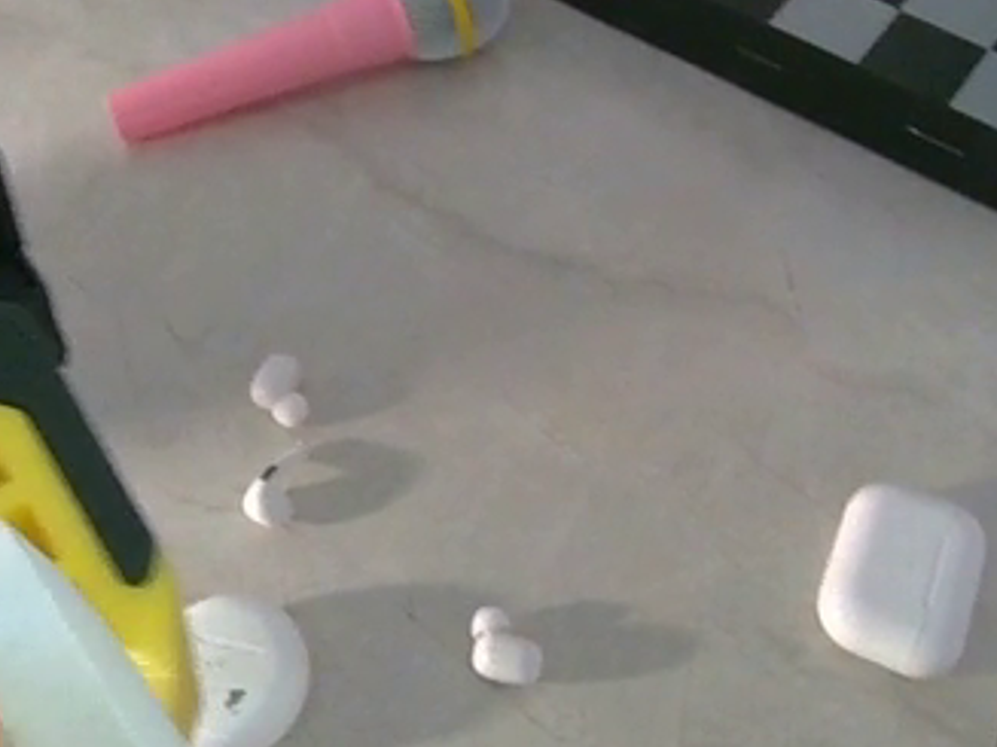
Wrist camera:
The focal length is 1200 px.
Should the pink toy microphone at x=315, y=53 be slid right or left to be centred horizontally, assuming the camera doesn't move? right
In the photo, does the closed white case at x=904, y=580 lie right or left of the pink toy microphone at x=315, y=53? right
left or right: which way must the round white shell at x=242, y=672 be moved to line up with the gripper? right
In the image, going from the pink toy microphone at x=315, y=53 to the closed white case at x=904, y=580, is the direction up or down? down
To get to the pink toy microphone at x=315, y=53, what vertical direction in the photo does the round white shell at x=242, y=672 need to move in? up
